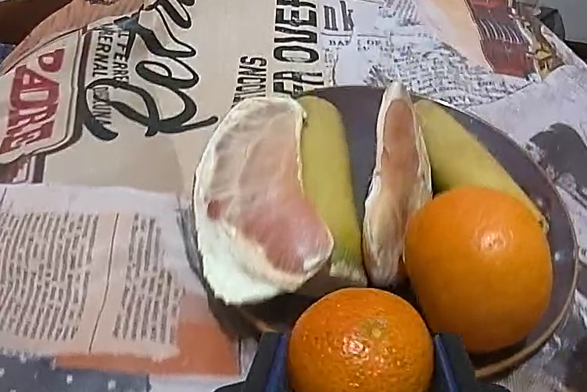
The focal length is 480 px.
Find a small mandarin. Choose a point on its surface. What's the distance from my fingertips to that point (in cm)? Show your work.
Where the fingertips would meet: at (363, 349), depth ≈ 13.1 cm
Small mandarin: at (361, 359), depth ≈ 10.3 cm
Forward = object depth - fingertip depth = 10.3 - 13.1 = -2.8 cm
Right of the fingertips ≈ 0.0 cm
Down from the fingertips ≈ -0.5 cm
Total distance = √(forward² + right² + down²) = √((-2.8)² + 0.0² + (-0.5)²) = 2.8 cm
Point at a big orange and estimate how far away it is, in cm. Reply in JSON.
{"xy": [478, 267], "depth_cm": 16.5}
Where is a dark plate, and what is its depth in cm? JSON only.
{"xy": [563, 260], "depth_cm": 23.4}
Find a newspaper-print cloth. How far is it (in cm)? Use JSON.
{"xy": [51, 228], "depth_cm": 19.2}
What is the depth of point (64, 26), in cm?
44.3
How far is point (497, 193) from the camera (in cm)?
18.5
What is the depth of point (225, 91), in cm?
34.3
